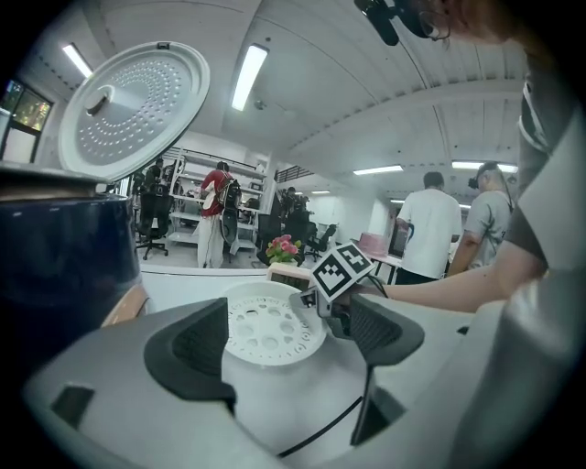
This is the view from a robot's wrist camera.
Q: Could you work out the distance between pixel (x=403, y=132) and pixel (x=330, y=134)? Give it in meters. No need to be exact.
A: Around 1.34 meters.
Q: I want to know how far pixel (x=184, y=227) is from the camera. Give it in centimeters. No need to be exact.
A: Pixel (x=184, y=227) sits about 308 centimeters away.
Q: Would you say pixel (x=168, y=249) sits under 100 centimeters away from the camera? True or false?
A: False.
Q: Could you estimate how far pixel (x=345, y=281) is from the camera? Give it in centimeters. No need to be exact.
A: Around 19 centimeters.
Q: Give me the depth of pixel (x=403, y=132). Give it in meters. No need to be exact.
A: Approximately 1.69 meters.
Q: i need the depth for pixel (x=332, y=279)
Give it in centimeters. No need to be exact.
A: That's 20 centimeters.
